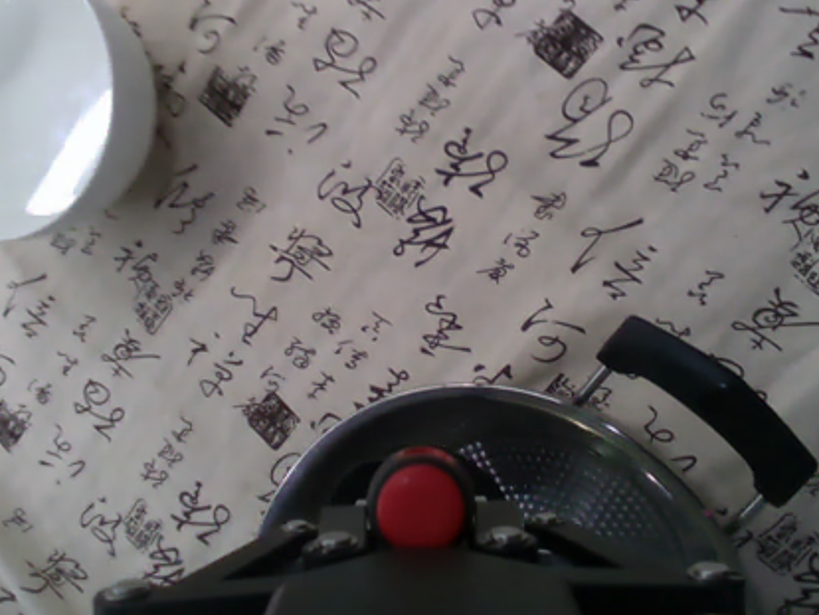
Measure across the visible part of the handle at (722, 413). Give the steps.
Actual span ≈ 10.2 cm
Endpoints: (620, 328), (804, 481)
Span in the image = sqrt((804 - 620)^2 + (481 - 328)^2) = 239 px
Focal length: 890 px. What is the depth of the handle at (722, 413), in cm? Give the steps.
Depth = focal length * actual span / span in the image = 890 * 10.2 / 239 = 38.0 cm
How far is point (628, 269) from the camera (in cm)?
51.5
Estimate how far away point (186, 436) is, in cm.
63.1
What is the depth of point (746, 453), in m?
0.398
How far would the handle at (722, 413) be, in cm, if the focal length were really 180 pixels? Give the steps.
Depth = focal length * actual span / span in the image = 180 * 10.2 / 239 = 7.7 cm
